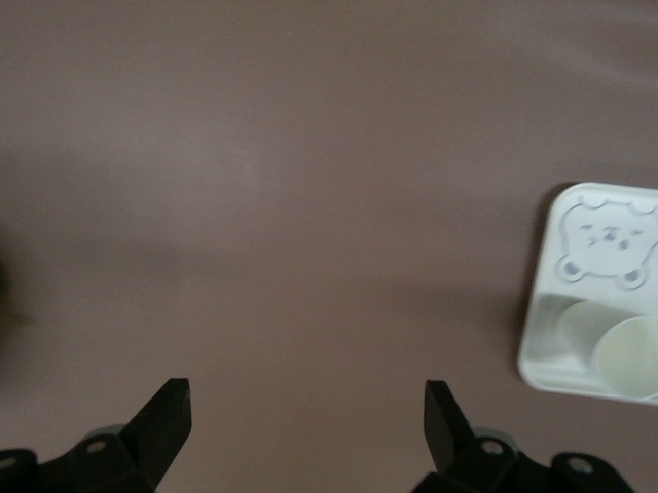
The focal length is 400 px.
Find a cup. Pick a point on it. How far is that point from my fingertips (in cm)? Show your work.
Where the fingertips would meet: pixel (307, 401), depth ≈ 16.4 cm
Cup: pixel (613, 339), depth ≈ 33.6 cm
Ahead = object depth - fingertip depth = 33.6 - 16.4 = 17.2 cm
Right of the fingertips ≈ 24.9 cm
Down from the fingertips ≈ 1.3 cm
Straight-line distance = sqrt(ahead^2 + right^2 + down^2) = sqrt(17.2^2 + 24.9^2 + 1.3^2) = 30.3 cm
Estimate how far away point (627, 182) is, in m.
0.398
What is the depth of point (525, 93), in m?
0.391
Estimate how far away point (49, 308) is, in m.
0.451
